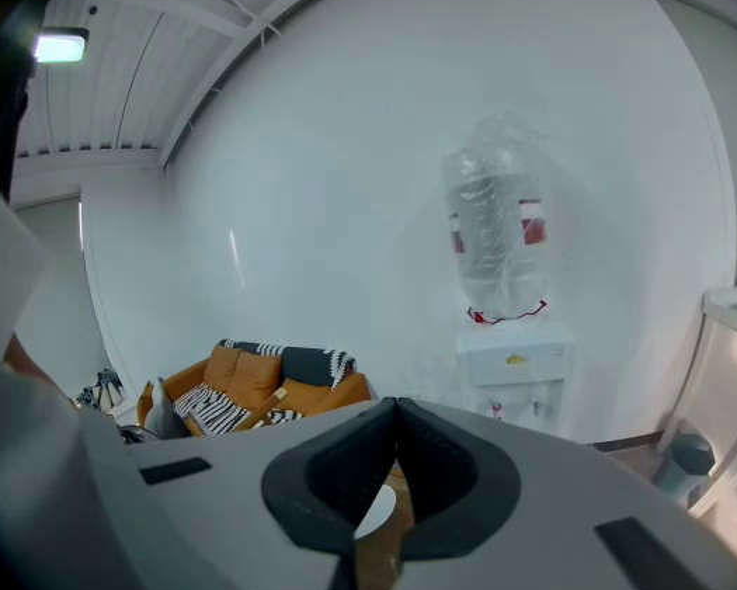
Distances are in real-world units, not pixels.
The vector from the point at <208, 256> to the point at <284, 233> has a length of 41 in.
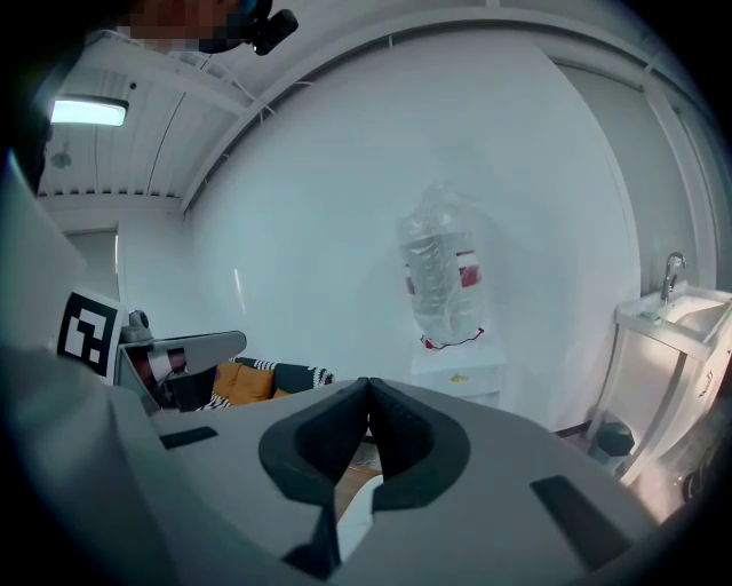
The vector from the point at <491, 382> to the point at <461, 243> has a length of 16 in.
